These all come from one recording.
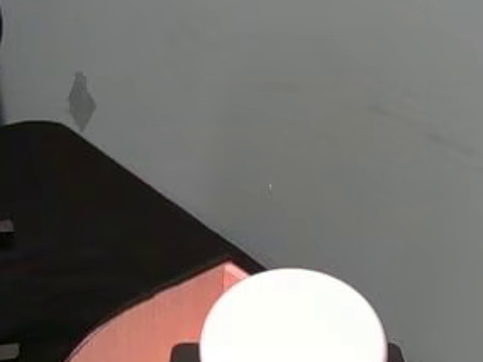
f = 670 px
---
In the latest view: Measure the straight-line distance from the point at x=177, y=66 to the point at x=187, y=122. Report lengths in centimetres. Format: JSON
{"value_cm": 5.5}
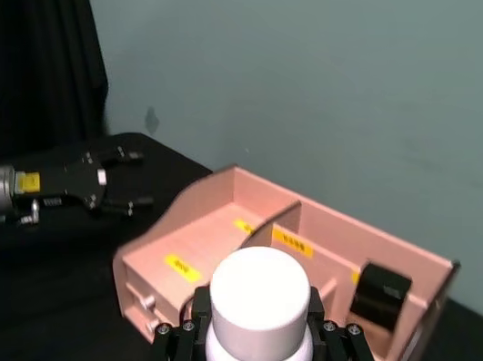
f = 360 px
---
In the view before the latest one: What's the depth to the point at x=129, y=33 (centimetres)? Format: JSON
{"value_cm": 68.8}
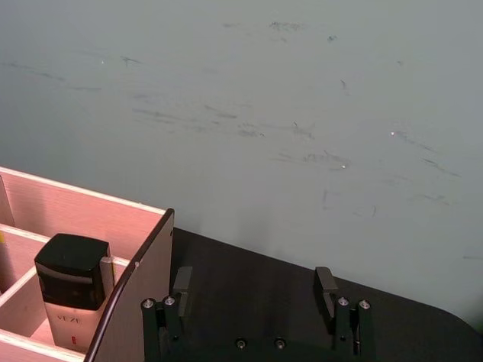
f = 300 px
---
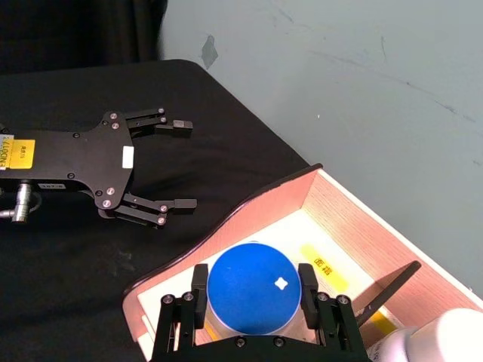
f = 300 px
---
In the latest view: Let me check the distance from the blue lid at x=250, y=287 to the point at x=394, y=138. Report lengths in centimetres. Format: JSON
{"value_cm": 30.9}
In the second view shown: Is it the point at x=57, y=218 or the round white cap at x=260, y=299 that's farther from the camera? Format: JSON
{"value": "point at x=57, y=218"}
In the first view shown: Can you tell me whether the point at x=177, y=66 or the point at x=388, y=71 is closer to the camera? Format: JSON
{"value": "point at x=388, y=71"}
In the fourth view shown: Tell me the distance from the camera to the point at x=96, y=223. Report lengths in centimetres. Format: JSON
{"value_cm": 35.3}
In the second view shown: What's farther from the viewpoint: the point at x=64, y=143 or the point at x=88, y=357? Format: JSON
{"value": "point at x=64, y=143"}
